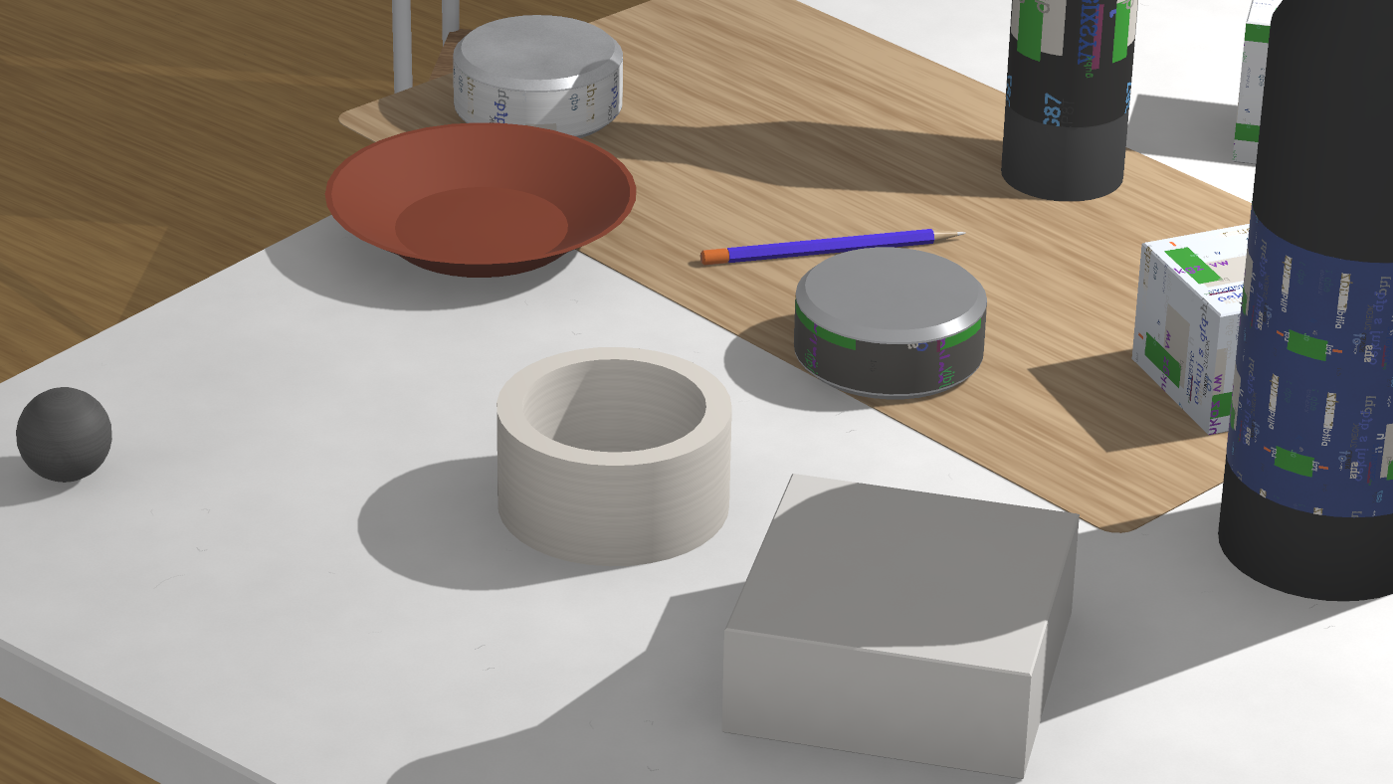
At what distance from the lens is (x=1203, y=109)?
6.258 feet

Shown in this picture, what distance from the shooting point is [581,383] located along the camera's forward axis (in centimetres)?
158.0

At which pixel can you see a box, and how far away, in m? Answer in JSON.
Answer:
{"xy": [900, 625], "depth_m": 1.407}

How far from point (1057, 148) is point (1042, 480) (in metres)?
0.263

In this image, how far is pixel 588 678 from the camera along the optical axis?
145.7 cm

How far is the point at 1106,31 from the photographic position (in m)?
1.772

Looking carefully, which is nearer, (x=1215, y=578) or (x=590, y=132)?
(x=1215, y=578)

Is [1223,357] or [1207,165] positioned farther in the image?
[1207,165]

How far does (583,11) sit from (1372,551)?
9.156ft

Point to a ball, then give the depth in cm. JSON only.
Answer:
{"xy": [64, 434], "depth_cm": 155.1}

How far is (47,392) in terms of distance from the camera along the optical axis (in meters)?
1.564

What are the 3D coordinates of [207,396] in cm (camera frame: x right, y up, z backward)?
(-21.4, -0.2, -164.0)

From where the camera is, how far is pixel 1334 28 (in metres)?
1.405

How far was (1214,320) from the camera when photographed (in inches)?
62.97

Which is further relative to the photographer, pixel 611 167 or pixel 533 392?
pixel 611 167

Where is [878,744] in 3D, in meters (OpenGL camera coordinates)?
(0.068, -0.133, -1.412)

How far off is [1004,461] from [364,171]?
371 mm

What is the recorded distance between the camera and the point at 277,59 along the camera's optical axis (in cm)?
409.8

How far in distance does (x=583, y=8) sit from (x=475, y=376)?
8.544 feet
